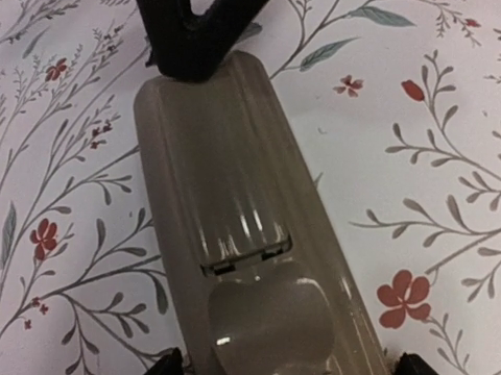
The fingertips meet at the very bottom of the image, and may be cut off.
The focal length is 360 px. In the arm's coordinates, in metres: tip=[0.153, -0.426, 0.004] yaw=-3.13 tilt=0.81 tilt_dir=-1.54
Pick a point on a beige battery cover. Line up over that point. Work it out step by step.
Beige battery cover: at (293, 373)
Where the gripper would land: (290, 373)
Error right in the image ≈ 0.001 m
Error up in the image ≈ 0.003 m
Image right, in the arm's axes = (cos(yaw), sin(yaw)) = (cos(-3.13), sin(-3.13)) = (-1.000, -0.012)
Image up, in the arm's axes = (-sin(yaw), cos(yaw)) = (0.012, -1.000)
Move = error right × image right + error up × image up = 0.001 × (-1.000, -0.012) + 0.003 × (0.012, -1.000) = (-0.001, -0.003) m
New position = tip + move = (0.153, -0.426) + (-0.001, -0.003) = (0.152, -0.429) m
Distance to move = √((-0.001)² + (-0.003)²) = 0.003 m
Lined up before the move (within 0.02 m)? 0.003 < 0.02, so yes
